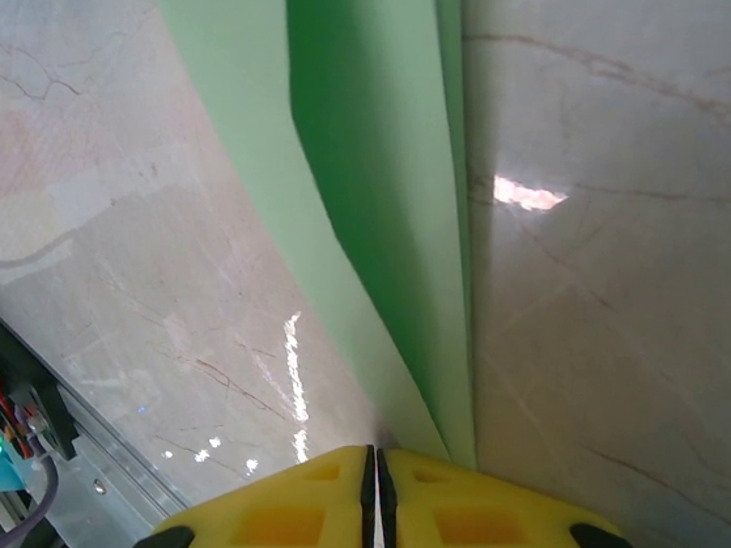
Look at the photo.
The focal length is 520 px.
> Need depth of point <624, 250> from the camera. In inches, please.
2 inches
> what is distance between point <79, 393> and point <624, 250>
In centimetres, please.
26 centimetres
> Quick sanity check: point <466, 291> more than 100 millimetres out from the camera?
no
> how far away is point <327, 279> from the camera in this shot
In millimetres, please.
79 millimetres
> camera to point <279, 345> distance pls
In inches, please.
4 inches
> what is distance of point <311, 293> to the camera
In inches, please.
3 inches
